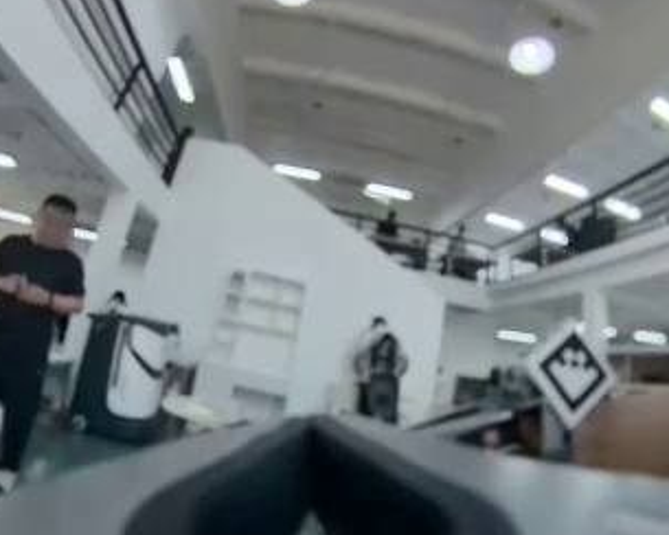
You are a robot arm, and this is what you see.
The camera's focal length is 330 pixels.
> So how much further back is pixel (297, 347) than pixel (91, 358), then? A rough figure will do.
roughly 1.6 meters
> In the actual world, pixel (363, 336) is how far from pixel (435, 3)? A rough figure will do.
roughly 5.2 meters
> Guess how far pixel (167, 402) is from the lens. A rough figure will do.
roughly 1.7 meters
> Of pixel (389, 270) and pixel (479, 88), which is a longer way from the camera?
pixel (479, 88)
